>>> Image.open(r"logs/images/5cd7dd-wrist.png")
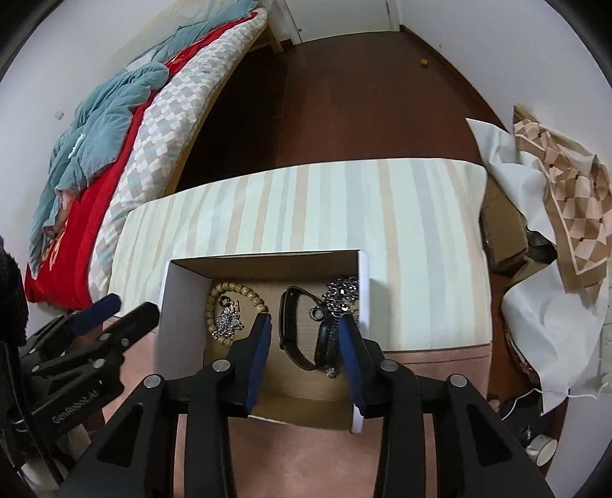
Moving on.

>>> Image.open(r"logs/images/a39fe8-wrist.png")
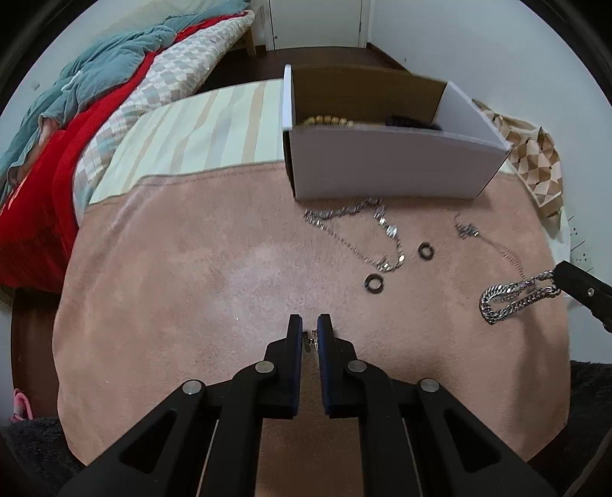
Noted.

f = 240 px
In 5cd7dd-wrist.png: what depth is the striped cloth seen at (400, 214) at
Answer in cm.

Estimated at 22.4 centimetres.

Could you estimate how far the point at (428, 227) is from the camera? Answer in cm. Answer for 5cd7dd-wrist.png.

It's about 21.2 centimetres away.

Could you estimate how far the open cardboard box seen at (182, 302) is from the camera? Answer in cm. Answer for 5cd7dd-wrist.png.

21.2 centimetres or so.

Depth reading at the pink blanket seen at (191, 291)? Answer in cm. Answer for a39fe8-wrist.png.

It's about 15.6 centimetres away.

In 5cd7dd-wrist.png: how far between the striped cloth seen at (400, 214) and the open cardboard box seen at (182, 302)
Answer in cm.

About 23.9 centimetres apart.

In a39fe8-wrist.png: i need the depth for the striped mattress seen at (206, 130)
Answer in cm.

I'd estimate 23.1 centimetres.

